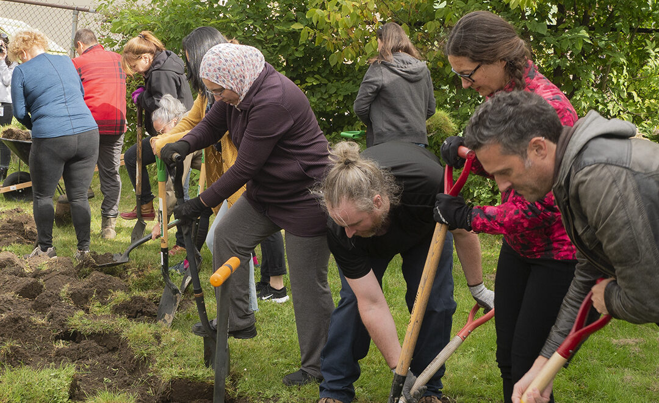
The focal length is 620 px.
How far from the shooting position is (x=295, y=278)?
3.27 m

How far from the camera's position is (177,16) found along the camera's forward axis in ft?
23.0

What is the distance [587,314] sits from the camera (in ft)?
6.64

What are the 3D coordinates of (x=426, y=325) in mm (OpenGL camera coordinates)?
(463, -588, -2949)

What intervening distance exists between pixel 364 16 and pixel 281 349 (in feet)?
9.65

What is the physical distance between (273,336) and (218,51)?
76.2 inches

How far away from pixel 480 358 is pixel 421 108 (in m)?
2.13

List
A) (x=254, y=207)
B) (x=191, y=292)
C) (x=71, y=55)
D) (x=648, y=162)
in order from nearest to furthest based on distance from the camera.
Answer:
(x=648, y=162) < (x=254, y=207) < (x=191, y=292) < (x=71, y=55)

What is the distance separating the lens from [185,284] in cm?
444

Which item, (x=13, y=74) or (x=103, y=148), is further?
(x=103, y=148)

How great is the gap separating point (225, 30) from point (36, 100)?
7.80 feet

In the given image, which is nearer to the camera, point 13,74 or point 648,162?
point 648,162

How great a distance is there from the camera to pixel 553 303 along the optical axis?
2.24 meters

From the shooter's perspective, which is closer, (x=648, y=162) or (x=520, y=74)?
(x=648, y=162)

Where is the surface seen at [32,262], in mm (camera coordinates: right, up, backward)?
(-2473, -511, -5164)

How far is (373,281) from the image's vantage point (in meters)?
2.71

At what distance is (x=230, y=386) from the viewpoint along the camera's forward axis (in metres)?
3.44

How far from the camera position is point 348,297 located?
2984mm

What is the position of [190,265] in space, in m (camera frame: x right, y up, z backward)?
(-0.78, -0.36, -3.46)

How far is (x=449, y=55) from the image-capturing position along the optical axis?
2.46 metres

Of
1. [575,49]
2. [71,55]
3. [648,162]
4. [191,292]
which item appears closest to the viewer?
[648,162]

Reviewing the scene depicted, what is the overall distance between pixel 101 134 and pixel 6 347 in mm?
3024

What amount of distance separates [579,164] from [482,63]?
33.3 inches
